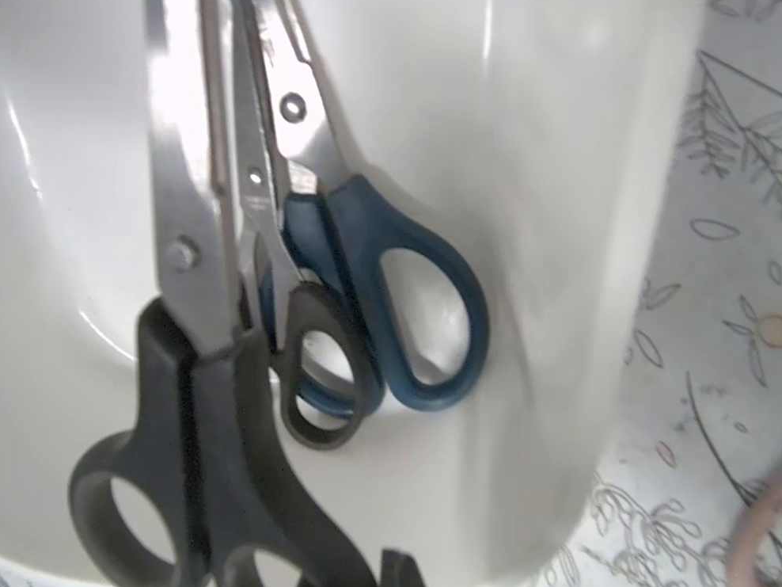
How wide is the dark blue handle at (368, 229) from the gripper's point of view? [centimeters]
Close to 3.1 cm.
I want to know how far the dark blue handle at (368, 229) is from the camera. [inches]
Somewhere near 5.5 in.
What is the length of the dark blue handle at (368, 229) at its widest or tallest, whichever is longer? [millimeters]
Estimated 65 mm.
